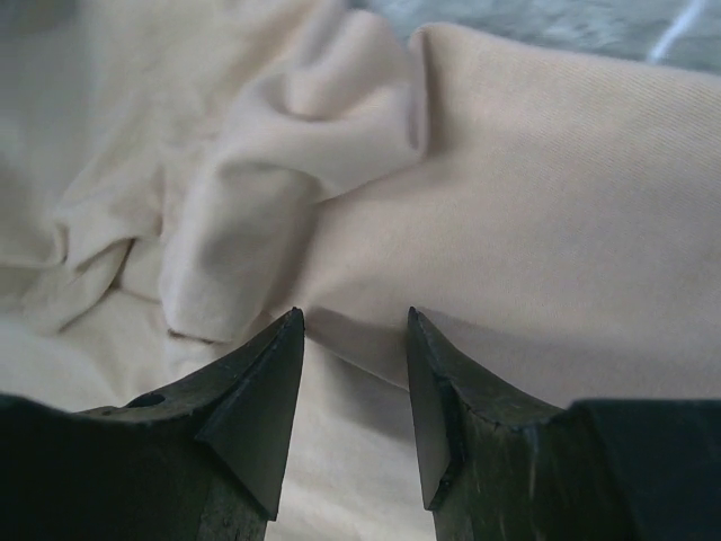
I need to know which is nearer the camera, the spot at (71, 298) or the spot at (686, 184).
The closer one is the spot at (686, 184).
Compute the depth of the spot at (664, 458) in camera coordinates.
Approximately 0.031 metres.
When you look at this photo, can you tell me which of the two, the spot at (24, 255) or the spot at (349, 53), is positioned farther away from the camera that took it?
I'd go with the spot at (24, 255).
Distance from camera to the spot at (379, 422): does it exceed 0.11 metres? True or false?
True.
Straight-line distance, the spot at (24, 255) to the spot at (664, 458)?
About 0.223 metres.
